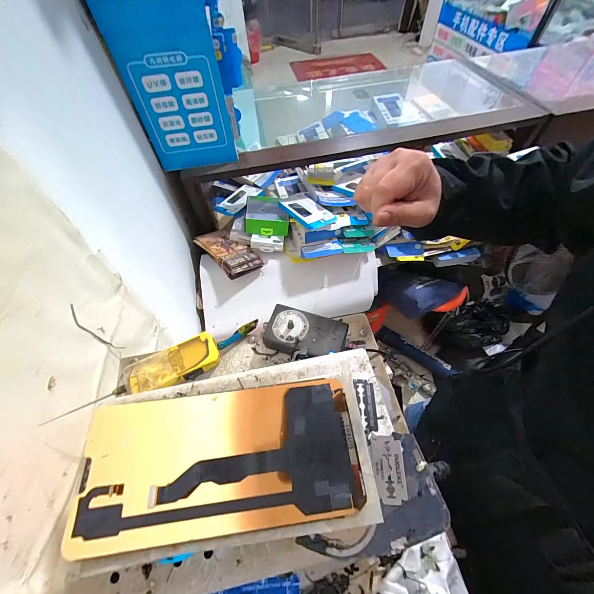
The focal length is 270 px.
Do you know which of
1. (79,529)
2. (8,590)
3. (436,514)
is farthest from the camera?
(8,590)

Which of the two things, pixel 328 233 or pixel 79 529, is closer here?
pixel 79 529

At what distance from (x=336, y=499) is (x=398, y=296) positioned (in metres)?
1.107

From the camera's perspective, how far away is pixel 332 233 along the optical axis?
0.867 metres

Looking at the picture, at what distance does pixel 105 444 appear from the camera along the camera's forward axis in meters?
0.160

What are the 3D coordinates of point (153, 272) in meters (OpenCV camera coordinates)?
(-0.429, -0.072, 0.820)

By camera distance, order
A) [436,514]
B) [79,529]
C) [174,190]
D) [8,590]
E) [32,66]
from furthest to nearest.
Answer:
1. [174,190]
2. [32,66]
3. [8,590]
4. [436,514]
5. [79,529]

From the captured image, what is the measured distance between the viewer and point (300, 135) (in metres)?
1.204

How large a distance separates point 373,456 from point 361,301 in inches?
30.80

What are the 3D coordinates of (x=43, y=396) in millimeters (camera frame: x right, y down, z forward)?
(-264, 104, 286)

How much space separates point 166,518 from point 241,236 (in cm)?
85.5

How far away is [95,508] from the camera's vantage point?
14.5 cm

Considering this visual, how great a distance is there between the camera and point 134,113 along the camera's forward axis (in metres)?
0.640

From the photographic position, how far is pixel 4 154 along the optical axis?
0.289 metres

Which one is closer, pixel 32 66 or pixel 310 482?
pixel 310 482

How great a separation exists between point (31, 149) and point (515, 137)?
1.437m

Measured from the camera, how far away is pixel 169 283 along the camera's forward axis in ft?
2.756

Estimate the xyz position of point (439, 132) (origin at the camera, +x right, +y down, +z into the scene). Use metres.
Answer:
(0.482, -0.555, 0.926)

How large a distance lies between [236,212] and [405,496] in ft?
3.101

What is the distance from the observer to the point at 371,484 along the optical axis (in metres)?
0.155

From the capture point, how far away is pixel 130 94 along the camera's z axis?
24.50 inches

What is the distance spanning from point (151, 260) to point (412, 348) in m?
1.198

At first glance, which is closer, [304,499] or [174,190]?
[304,499]
